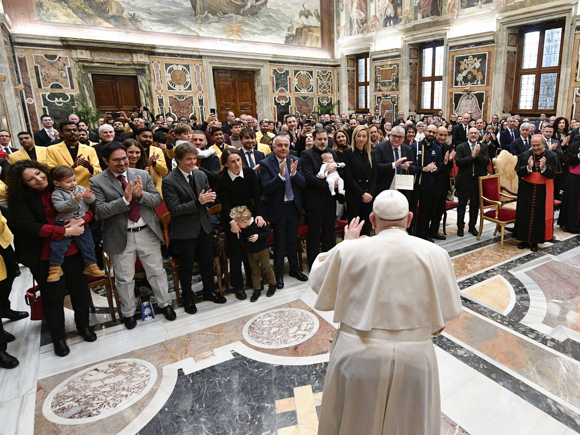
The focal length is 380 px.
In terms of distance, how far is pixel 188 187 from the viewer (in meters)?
3.86

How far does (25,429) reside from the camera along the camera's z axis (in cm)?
257

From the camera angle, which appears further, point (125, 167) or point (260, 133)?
point (260, 133)

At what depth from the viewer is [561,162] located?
22.8ft

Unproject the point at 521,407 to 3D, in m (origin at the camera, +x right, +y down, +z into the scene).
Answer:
(1.61, 1.32, 2.68)

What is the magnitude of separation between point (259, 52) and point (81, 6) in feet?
22.0

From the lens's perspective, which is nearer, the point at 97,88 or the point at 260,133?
the point at 260,133

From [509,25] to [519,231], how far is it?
360 inches

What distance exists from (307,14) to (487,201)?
14.3 m

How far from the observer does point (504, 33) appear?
11.9 metres

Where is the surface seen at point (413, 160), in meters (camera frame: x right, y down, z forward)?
(1.89, -0.87, 5.84)

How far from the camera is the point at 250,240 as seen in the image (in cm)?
422

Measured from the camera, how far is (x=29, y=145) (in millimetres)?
5167

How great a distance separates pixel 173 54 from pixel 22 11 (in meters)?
4.62

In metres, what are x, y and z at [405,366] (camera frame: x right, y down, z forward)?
(0.53, 0.69, 1.75)

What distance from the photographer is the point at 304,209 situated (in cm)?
490

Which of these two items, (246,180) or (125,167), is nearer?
(125,167)

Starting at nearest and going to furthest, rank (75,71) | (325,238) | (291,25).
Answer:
(325,238) → (75,71) → (291,25)

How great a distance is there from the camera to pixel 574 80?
1090cm

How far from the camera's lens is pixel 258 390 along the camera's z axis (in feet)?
9.56

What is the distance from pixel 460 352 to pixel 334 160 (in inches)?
102

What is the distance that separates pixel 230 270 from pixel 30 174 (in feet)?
7.23

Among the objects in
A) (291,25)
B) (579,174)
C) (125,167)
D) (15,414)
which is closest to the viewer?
(15,414)
